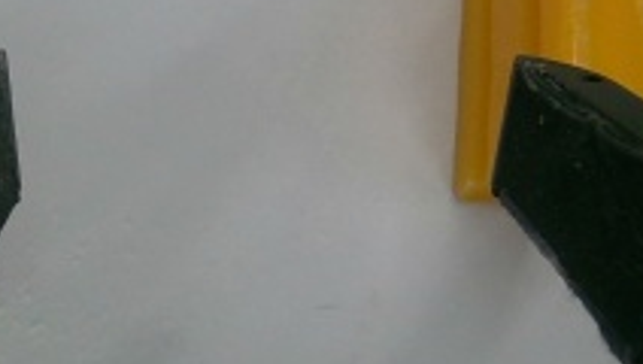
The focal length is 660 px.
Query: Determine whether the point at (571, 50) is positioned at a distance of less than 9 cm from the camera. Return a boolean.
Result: False
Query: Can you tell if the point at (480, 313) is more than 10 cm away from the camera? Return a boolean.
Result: True
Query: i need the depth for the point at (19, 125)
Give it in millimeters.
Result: ~208 mm
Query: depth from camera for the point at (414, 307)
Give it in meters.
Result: ~0.220 m
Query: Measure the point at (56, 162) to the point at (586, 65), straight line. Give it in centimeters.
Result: ~16.0 cm
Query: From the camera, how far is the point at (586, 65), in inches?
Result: ~7.2 in
